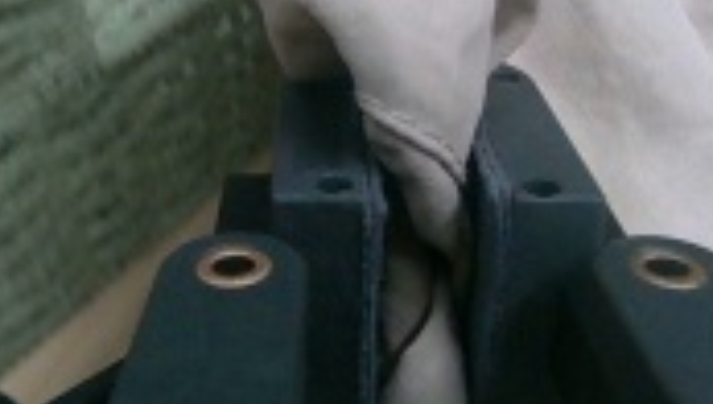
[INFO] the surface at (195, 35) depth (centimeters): 20.9
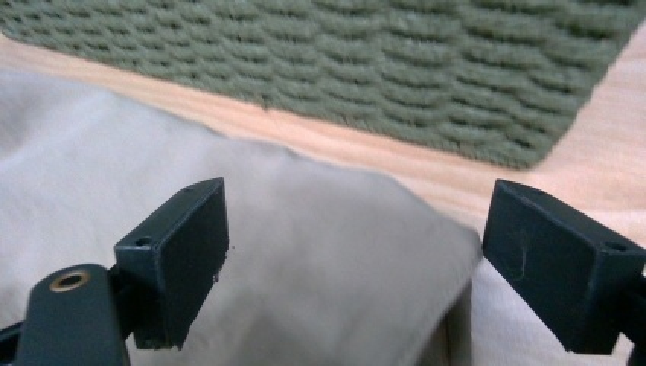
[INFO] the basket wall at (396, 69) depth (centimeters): 13.2
